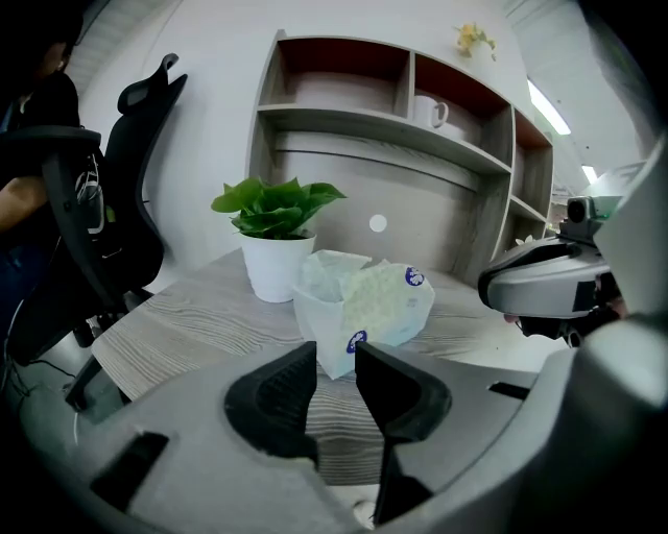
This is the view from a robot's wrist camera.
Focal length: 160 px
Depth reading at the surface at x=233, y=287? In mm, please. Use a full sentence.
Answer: From the viewpoint of this photo, the surface at x=233, y=287 is 233 millimeters away.
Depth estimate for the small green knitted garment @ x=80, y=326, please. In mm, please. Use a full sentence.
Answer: The camera can't see the small green knitted garment from here.
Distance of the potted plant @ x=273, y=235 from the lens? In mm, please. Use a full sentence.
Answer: The potted plant @ x=273, y=235 lies at roughly 194 millimeters from the camera.
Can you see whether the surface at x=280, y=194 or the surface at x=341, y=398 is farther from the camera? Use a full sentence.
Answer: Comparing how far the surface at x=280, y=194 and the surface at x=341, y=398 are from the camera, the farther is the surface at x=280, y=194.
